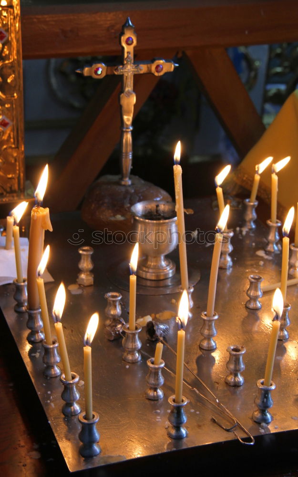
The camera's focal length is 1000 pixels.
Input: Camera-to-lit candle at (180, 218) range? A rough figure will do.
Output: 39 inches.
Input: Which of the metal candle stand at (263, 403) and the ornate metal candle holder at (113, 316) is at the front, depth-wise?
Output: The metal candle stand.
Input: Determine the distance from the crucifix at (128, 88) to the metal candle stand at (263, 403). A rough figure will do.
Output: 17 inches.
